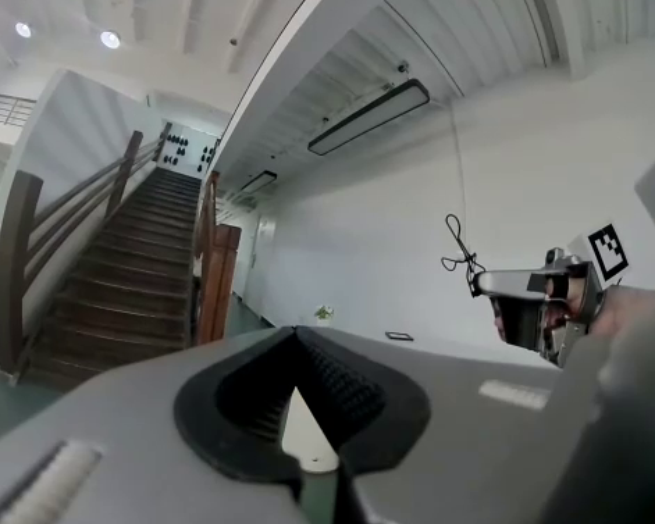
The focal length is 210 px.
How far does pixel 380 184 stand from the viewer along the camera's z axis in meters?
1.996

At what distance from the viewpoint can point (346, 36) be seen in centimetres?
91.5

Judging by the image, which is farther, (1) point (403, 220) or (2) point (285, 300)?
(2) point (285, 300)

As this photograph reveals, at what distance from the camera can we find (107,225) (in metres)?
1.737

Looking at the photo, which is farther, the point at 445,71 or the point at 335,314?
the point at 335,314

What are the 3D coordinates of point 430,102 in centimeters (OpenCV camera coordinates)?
(93.7, -131.2, 141.6)

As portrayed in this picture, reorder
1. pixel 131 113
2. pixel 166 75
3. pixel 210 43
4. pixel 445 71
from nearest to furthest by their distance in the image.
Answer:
pixel 445 71 < pixel 131 113 < pixel 210 43 < pixel 166 75

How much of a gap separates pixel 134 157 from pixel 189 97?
3.078 m

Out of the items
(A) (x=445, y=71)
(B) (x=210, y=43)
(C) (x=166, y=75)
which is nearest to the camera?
(A) (x=445, y=71)

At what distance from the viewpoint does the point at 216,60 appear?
3.014m

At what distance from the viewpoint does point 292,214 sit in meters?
3.287

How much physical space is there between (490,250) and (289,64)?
1779 millimetres

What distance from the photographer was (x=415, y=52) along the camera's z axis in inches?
39.07

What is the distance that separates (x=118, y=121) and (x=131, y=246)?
156.6cm

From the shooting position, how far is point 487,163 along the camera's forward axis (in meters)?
1.234

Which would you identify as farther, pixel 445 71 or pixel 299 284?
pixel 299 284

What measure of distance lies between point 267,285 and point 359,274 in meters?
2.056

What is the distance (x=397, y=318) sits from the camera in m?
1.705

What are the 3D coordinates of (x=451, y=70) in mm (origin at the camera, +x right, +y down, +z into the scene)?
(1006, -1373, 1093)

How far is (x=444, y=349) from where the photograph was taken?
3.852 feet

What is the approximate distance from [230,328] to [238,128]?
2.691 m

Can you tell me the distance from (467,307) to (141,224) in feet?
11.817

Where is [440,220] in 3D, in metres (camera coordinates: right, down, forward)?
(0.866, -0.294, 1.516)
